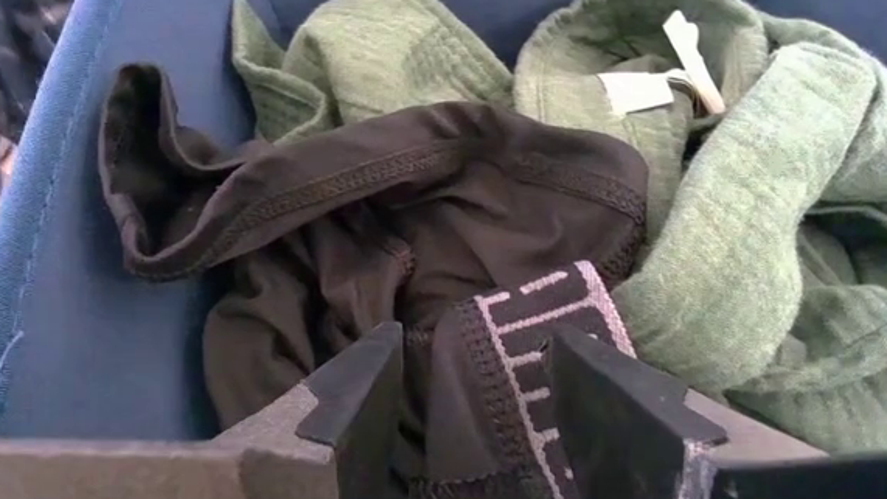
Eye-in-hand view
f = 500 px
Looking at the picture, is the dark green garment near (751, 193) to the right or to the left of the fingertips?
right
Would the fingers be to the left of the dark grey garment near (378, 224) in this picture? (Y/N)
N
